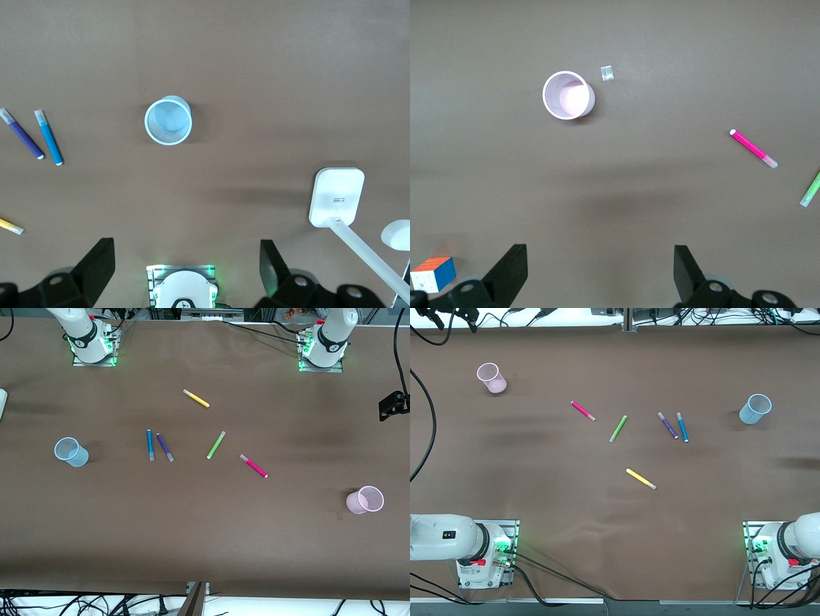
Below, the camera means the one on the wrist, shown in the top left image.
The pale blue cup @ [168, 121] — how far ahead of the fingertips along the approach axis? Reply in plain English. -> 415 mm more.
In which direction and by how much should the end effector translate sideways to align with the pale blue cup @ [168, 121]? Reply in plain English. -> About 71 mm left.
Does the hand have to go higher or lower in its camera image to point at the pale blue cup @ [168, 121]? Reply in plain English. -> Up.
